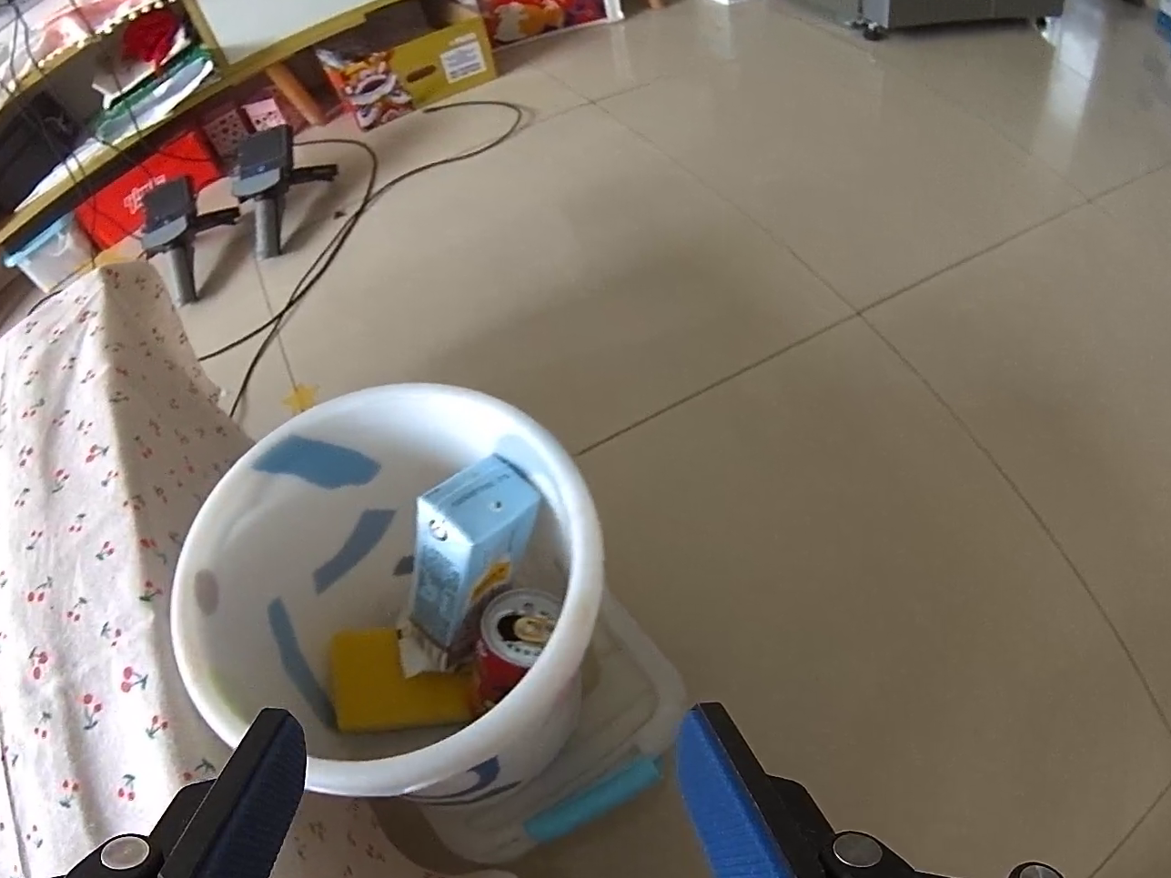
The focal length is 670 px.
Operator: Rotate the picture 90 degrees anticlockwise: which edge, top or bottom, is the yellow sponge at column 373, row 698 now closer to?
Robot: Bottom
Operator: Would the yellow sponge be on the left or right hand side of a person looking over the camera's shoulder?
Robot: Left
